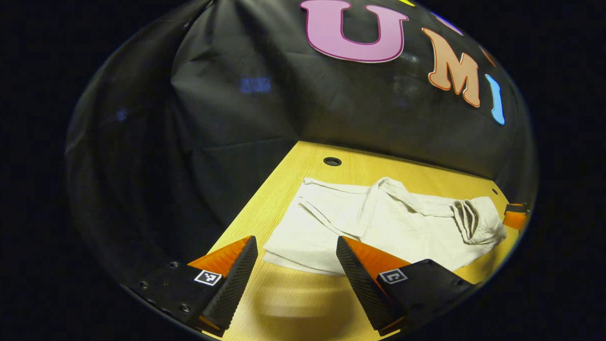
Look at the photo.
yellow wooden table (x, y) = <358, 168>
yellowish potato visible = False
